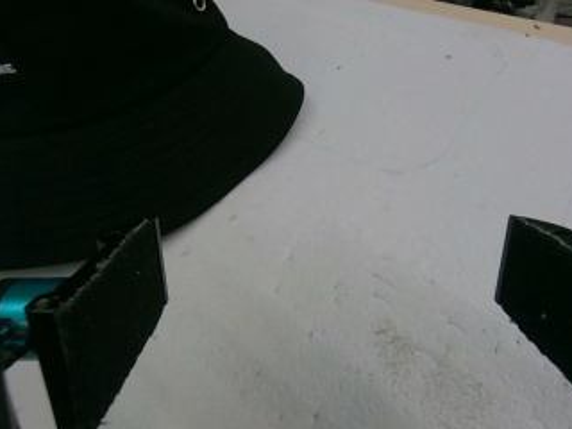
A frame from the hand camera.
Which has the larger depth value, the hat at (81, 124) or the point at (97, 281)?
The hat at (81, 124)
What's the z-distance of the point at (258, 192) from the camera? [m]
0.229 m
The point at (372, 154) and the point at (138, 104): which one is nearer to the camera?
The point at (138, 104)
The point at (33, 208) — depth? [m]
0.197 m
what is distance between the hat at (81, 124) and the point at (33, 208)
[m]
0.049 m
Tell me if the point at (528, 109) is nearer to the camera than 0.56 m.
Yep
